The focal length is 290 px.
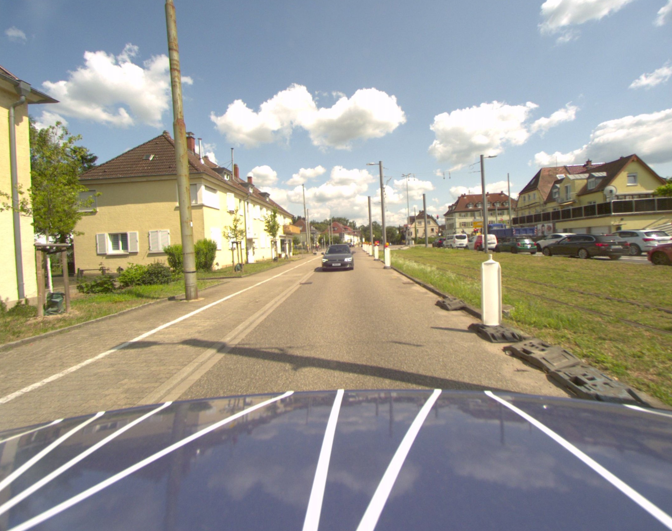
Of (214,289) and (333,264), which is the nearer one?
(214,289)

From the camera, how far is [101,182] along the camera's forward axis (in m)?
18.4

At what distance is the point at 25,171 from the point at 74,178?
6.58m

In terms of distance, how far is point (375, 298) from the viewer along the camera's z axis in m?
8.39

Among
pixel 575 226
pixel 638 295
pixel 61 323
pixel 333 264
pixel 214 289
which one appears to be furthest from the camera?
pixel 575 226

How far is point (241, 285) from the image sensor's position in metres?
12.7

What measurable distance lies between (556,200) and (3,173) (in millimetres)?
54364

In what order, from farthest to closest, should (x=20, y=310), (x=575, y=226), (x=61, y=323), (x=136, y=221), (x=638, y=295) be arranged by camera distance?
(x=575, y=226) → (x=136, y=221) → (x=20, y=310) → (x=638, y=295) → (x=61, y=323)

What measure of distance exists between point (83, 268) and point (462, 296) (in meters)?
23.1

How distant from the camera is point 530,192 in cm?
4821

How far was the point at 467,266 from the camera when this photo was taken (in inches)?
663

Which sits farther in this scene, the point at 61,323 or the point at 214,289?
the point at 214,289

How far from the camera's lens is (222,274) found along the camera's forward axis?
671 inches

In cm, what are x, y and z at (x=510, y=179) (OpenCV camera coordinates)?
(2724, -1339, 4356)

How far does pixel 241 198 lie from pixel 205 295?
16482mm

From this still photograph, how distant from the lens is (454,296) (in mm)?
8008

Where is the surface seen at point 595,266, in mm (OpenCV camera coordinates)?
(12164, 12, 13283)

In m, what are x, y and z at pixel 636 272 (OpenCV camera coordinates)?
(11.76, 0.25, 11.06)

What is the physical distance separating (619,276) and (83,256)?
28.7 m

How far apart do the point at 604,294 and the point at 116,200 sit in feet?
81.6

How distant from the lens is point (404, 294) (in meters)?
9.00

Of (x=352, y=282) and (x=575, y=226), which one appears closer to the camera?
(x=352, y=282)

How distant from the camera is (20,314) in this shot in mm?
8245
